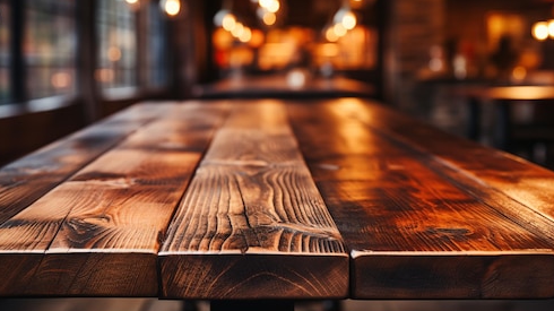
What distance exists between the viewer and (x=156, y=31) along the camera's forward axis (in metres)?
10.2

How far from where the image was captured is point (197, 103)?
3.65m

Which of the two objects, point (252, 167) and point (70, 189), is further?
point (252, 167)

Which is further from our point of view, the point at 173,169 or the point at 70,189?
the point at 173,169

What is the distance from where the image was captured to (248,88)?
586cm

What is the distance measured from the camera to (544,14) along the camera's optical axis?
535 inches

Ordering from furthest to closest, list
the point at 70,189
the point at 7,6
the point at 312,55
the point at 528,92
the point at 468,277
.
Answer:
the point at 312,55 > the point at 528,92 > the point at 7,6 > the point at 70,189 > the point at 468,277

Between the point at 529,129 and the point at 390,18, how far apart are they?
20.3ft

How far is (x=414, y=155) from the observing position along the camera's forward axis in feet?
5.71

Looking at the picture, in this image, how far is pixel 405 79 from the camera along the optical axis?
11.2m

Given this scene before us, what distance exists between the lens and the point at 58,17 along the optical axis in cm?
595

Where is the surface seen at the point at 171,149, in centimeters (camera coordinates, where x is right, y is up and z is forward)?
(-28, 1, 185)

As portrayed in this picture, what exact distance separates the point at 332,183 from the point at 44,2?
15.8 feet

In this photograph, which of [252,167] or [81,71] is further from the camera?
[81,71]

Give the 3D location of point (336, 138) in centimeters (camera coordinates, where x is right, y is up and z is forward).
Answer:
(18, 5, 212)

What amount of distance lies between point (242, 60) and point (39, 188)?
43.0ft

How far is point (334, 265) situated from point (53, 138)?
5.05 meters

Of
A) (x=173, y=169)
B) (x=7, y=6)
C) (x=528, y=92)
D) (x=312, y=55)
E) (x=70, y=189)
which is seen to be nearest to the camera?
(x=70, y=189)

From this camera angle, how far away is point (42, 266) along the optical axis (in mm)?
878

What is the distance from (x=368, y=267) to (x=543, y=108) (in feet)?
17.6

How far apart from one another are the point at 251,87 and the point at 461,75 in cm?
595

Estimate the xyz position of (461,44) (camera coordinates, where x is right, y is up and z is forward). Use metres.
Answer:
(3.66, 2.20, 14.00)

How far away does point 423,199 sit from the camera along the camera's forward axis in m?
1.20
